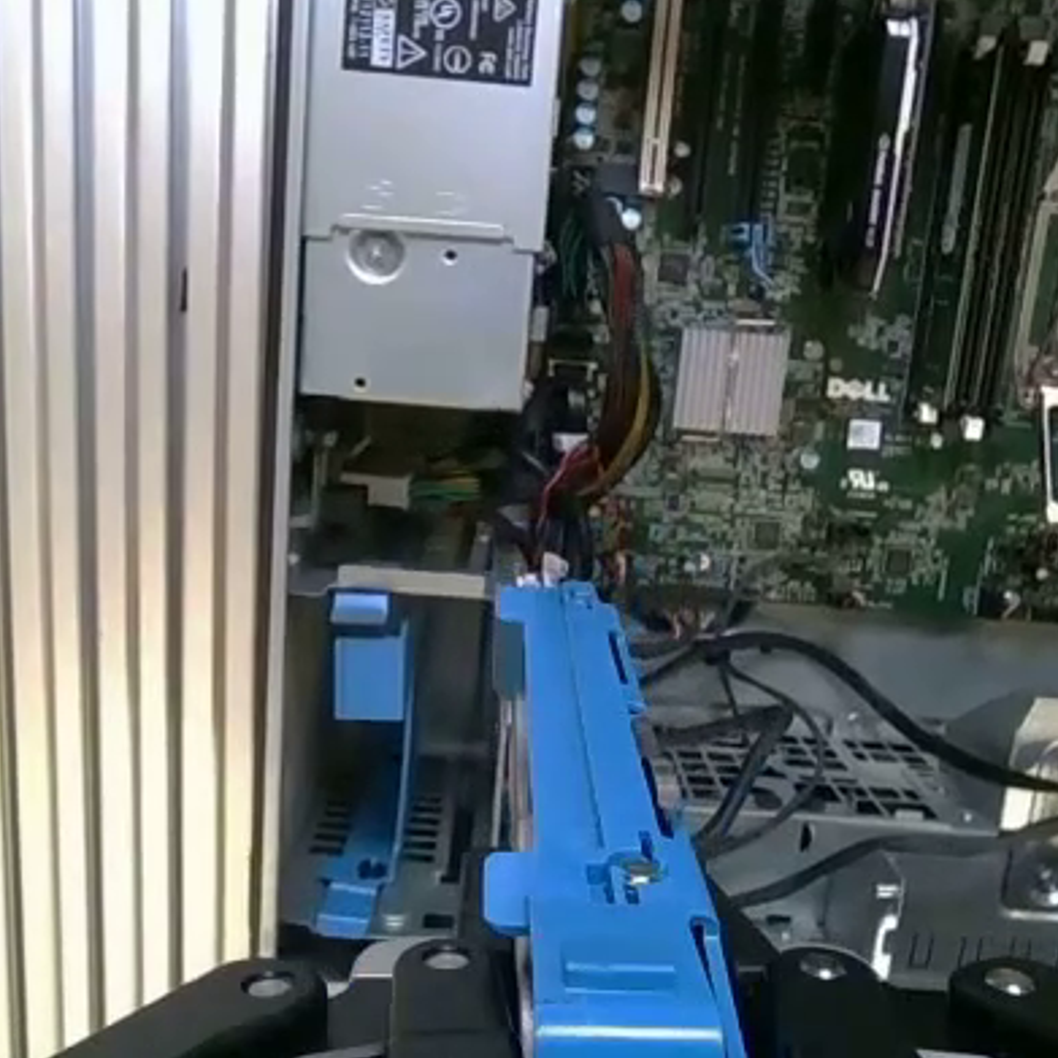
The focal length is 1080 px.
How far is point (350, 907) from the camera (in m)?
0.36
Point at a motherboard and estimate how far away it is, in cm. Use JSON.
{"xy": [934, 307], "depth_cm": 44.5}
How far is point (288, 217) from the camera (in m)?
0.30
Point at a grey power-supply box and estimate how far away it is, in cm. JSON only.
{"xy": [423, 144], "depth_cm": 29.5}
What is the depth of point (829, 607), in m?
0.48
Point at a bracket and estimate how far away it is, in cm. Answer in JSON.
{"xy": [596, 929], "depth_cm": 11.3}
